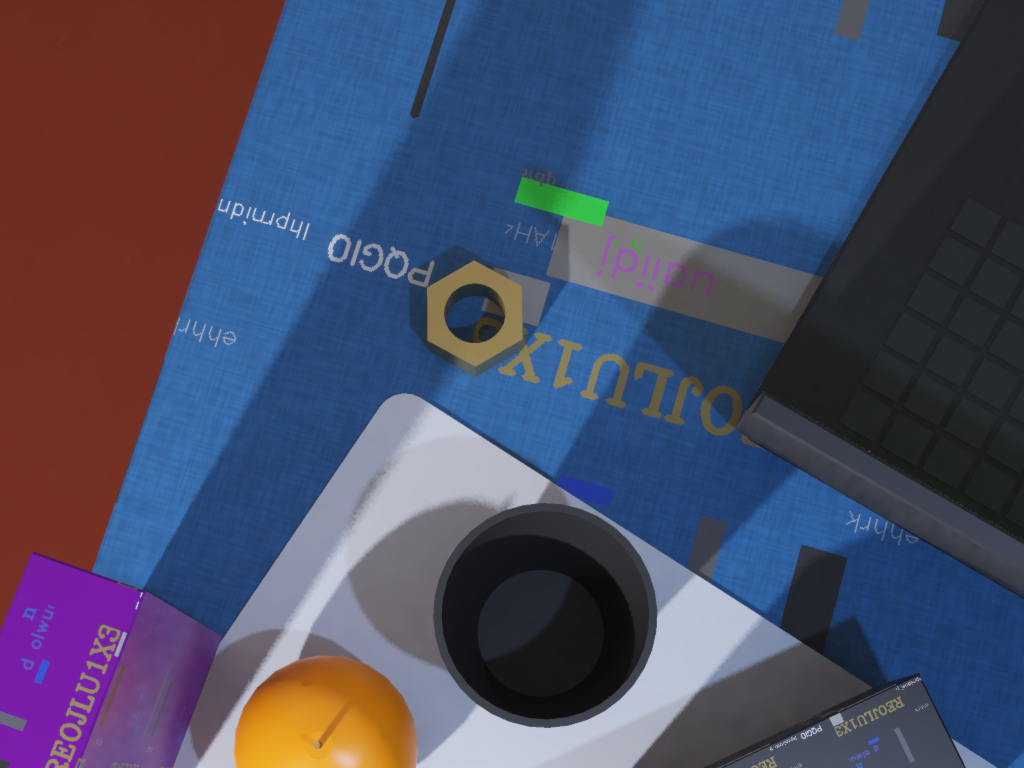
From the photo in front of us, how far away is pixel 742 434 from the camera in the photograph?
801 mm

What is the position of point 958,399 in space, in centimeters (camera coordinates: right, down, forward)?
(18.2, 0.6, 80.2)

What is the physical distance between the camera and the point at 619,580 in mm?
742

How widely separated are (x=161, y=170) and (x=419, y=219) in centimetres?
86.7

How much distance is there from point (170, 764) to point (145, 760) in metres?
0.057

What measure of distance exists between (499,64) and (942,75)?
18.8 cm

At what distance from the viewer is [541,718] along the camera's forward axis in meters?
0.702

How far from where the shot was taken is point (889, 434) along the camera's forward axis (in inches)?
31.39

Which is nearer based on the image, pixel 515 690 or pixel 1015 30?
pixel 515 690

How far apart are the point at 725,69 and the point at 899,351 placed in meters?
0.144

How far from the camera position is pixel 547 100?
2.754 feet

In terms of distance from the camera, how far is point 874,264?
813 millimetres

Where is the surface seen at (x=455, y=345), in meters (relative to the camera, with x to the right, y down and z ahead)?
(-0.023, -0.016, 0.796)

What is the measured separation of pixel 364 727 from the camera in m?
0.723

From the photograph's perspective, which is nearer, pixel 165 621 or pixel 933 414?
pixel 165 621

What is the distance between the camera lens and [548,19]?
0.847m

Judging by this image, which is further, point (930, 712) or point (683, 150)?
point (683, 150)

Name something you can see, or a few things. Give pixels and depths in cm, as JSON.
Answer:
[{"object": "nut", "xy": [463, 288], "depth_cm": 80.6}]
